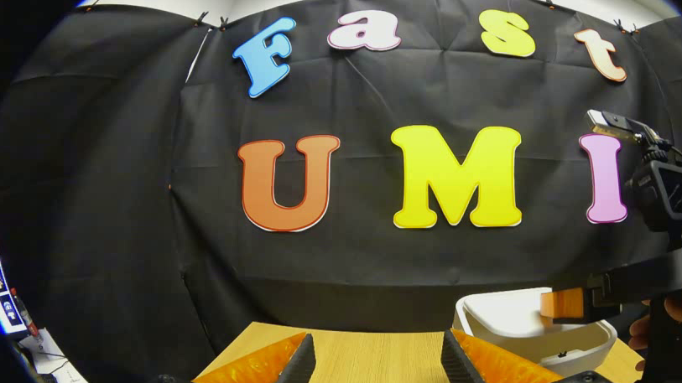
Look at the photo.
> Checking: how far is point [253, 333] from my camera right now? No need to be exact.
64 centimeters
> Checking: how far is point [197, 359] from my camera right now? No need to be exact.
67 centimeters
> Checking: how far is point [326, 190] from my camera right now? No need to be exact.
69 centimeters
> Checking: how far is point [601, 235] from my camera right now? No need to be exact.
50 centimeters
